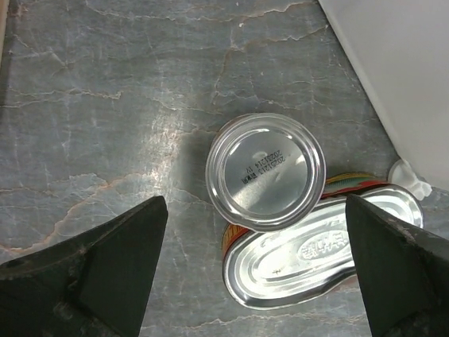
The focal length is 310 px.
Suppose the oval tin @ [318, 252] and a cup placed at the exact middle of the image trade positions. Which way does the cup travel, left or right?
Right.
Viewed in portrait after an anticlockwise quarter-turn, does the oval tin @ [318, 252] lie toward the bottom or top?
Top.
